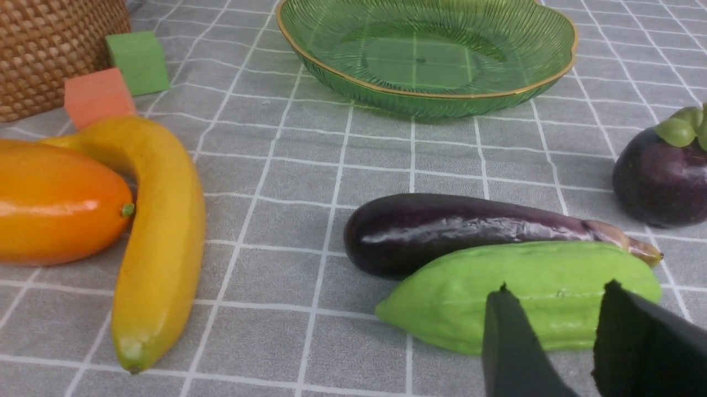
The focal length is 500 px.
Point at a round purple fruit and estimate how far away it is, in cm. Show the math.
Pixel: (665, 177)
Endpoints: (659, 123), (659, 227)
Span in pixels = 227 - 123 = 104 px
True span ~ 6.2 cm
Distance from the camera = focal length * true span / span in pixels = 500 * 6.2 / 104 = 29.8 cm
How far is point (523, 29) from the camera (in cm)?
47.4
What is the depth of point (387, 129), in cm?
37.3
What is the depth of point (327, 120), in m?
0.378
